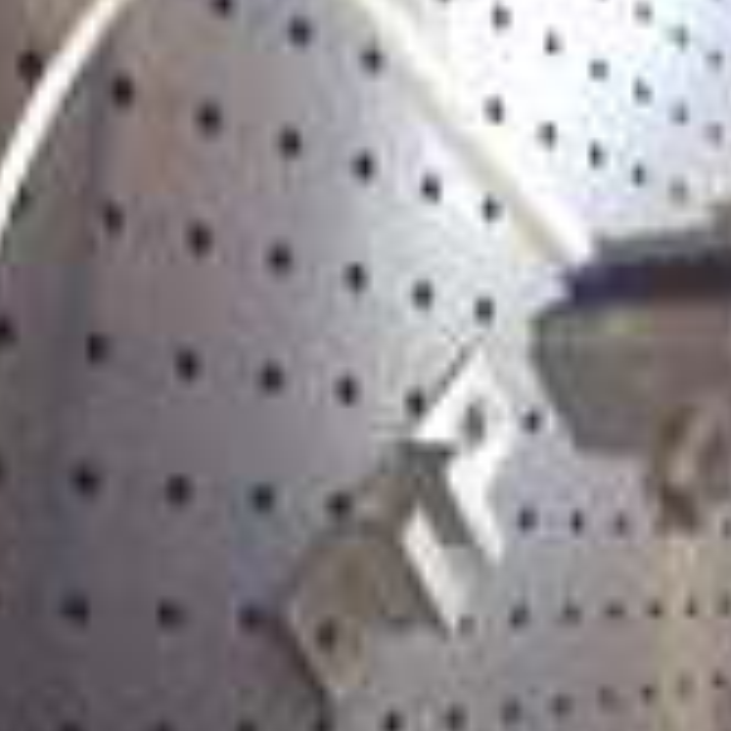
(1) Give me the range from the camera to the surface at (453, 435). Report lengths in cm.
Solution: Roughly 27.7 cm.
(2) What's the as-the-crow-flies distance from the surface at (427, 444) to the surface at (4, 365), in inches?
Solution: Roughly 4.5 in.
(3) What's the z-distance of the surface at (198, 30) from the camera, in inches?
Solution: Roughly 9.1 in.
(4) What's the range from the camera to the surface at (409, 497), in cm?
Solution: Roughly 26.6 cm.
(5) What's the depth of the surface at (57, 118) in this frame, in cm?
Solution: Roughly 21.1 cm.
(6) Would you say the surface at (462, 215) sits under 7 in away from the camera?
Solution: No.
